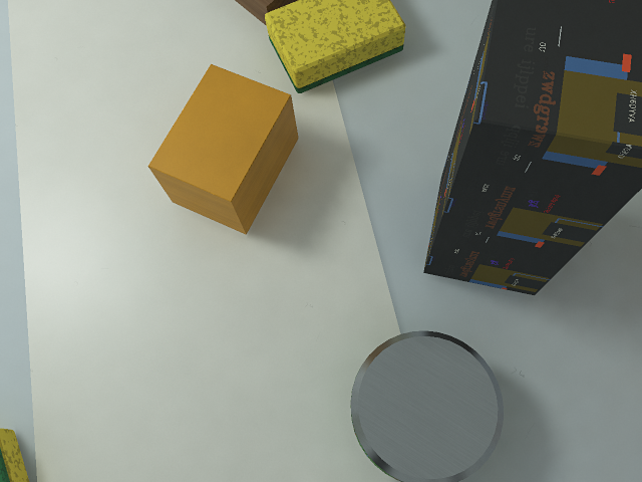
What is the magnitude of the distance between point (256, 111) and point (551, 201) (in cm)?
19.4

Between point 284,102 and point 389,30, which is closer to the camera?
point 284,102

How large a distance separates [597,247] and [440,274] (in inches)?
4.13

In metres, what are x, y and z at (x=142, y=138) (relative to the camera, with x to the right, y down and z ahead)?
(-0.129, -0.074, 0.462)

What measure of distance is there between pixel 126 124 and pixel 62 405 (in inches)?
7.89

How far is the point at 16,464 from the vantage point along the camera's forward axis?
377mm

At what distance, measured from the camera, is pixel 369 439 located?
350 millimetres

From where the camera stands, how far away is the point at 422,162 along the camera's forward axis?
44.5cm

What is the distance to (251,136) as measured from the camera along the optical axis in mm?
393

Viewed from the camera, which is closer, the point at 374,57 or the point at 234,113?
the point at 234,113

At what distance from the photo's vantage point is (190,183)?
0.39 metres

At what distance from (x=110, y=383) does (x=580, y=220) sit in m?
0.29

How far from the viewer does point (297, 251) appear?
42.6 cm

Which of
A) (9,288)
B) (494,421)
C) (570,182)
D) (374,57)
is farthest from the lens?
(374,57)

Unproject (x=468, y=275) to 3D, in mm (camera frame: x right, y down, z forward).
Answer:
(93, 22, 401)

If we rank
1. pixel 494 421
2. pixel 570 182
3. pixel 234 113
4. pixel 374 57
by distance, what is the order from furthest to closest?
pixel 374 57 > pixel 234 113 > pixel 494 421 > pixel 570 182

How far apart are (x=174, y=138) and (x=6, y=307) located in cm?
16.3

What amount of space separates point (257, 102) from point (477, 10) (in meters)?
0.20

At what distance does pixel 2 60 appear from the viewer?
49.3 cm

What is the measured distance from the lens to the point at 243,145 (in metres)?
0.39

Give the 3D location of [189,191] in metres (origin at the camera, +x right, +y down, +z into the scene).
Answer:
(-0.082, -0.031, 0.399)

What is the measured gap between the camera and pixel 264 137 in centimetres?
39.3

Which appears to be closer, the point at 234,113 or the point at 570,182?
the point at 570,182
